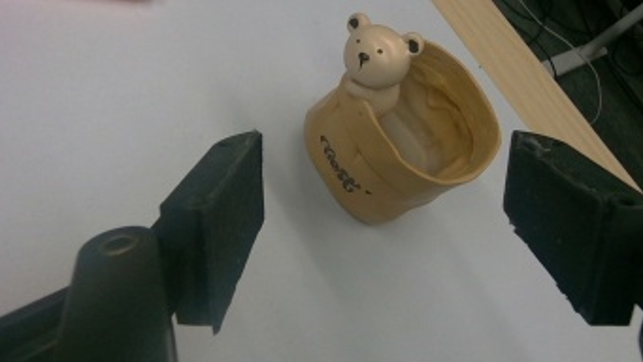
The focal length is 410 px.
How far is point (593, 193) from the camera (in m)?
0.07
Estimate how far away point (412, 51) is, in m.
0.17
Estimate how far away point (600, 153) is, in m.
0.36
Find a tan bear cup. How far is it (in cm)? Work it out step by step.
Location: (402, 134)
Endpoints: (362, 221), (439, 47)
Size in pixels = sqrt((439 - 362)^2 + (221 - 47)^2) = 190 px
Actual size ≈ 10.0 cm
Depth = focal length * actual size / size in pixels = 410 * 10.0 / 190 = 21.6 cm
